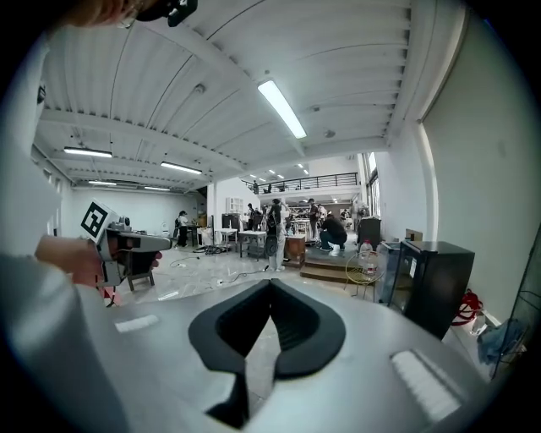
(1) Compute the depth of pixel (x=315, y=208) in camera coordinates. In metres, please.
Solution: Around 4.48 m.
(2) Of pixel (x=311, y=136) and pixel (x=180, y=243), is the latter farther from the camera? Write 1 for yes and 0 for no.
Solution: 1
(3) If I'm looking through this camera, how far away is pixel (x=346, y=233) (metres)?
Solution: 2.98 m, roughly.
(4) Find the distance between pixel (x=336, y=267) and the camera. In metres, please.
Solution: Close to 2.36 m.
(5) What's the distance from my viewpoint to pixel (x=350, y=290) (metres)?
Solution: Estimated at 1.73 m.
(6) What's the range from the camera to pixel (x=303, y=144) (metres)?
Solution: Pixel (x=303, y=144) sits about 2.68 m away.
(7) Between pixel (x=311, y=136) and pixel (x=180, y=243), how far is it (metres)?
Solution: Best guess: 5.84 m.
